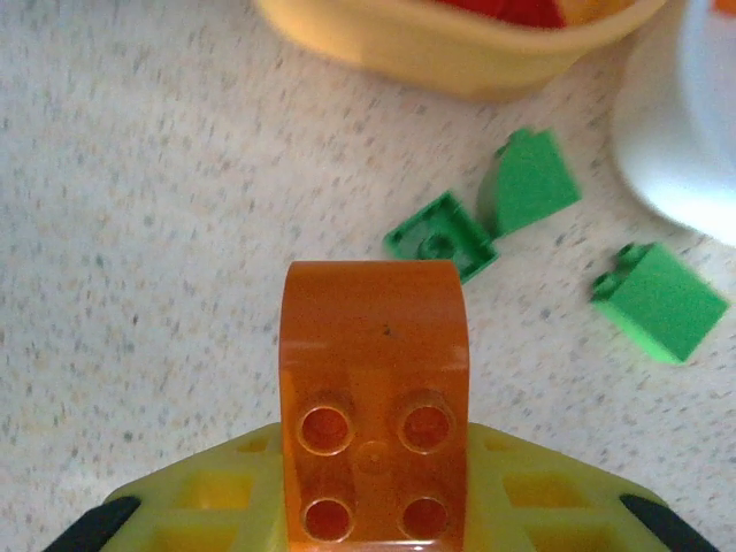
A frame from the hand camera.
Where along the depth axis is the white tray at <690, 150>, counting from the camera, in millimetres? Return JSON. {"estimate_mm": 136}
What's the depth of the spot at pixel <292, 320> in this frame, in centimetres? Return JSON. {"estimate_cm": 7.3}
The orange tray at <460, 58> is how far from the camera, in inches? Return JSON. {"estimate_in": 5.8}
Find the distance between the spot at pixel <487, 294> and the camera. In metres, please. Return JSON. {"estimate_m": 0.189}
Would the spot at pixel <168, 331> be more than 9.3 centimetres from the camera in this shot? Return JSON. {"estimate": true}
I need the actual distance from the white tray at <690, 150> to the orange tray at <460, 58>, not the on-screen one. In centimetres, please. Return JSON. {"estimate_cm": 7.7}
